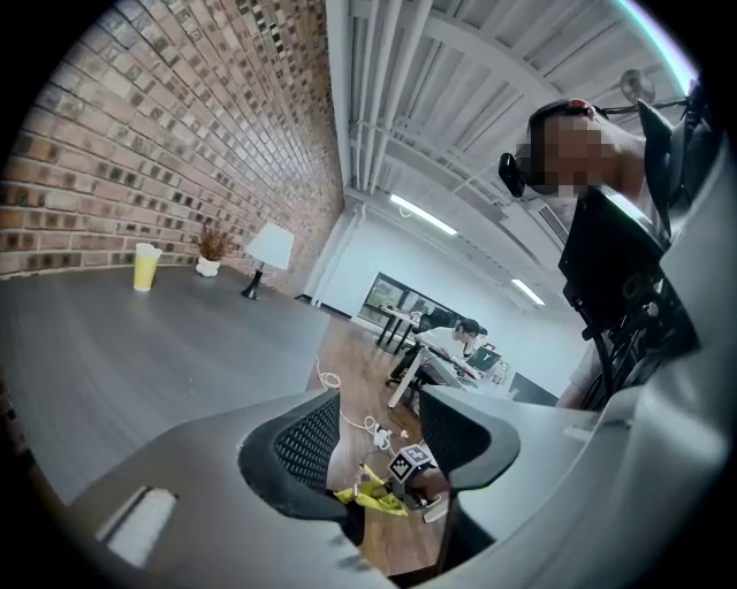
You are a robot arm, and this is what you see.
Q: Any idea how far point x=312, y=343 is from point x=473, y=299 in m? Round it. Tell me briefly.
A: About 4.4 m apart.
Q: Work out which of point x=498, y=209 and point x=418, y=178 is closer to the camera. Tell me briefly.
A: Point x=498, y=209 is closer to the camera.
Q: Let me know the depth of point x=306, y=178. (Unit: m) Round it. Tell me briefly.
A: 1.5 m.
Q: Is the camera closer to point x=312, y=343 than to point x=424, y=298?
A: yep
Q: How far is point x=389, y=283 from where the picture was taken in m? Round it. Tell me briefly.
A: Point x=389, y=283 sits about 4.0 m away.
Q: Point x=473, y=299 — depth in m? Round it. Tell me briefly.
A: The camera is 4.0 m from point x=473, y=299.
